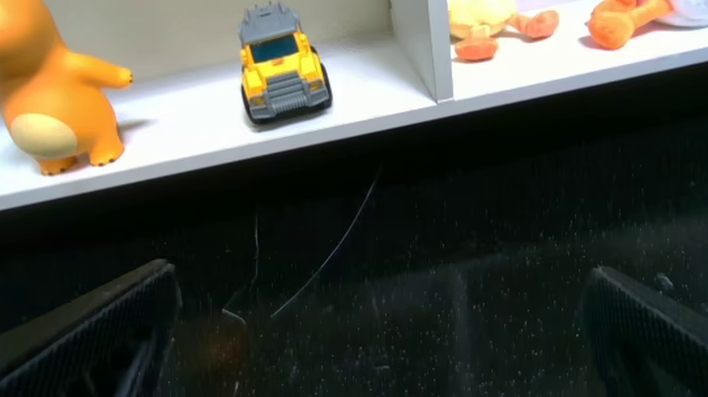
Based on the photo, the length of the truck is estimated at 7.9cm.
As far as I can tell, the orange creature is 26.7cm from the camera.
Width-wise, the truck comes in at 5.3cm.
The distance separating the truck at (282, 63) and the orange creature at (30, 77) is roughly 15.9cm.
